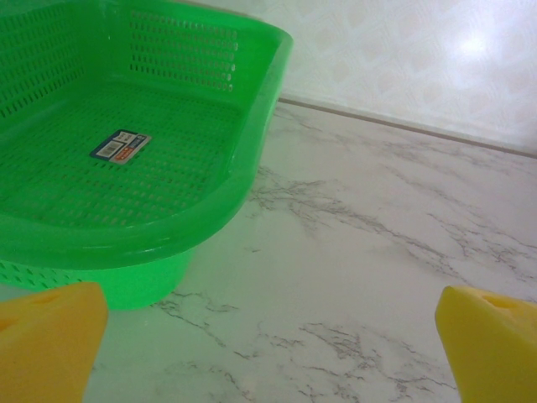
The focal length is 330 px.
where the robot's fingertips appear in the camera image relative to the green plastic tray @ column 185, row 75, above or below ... Below
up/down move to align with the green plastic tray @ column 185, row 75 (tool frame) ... Up by 0.4 centimeters
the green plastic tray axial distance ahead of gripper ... 37.2 centimeters
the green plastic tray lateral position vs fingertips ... Left by 11.2 centimeters
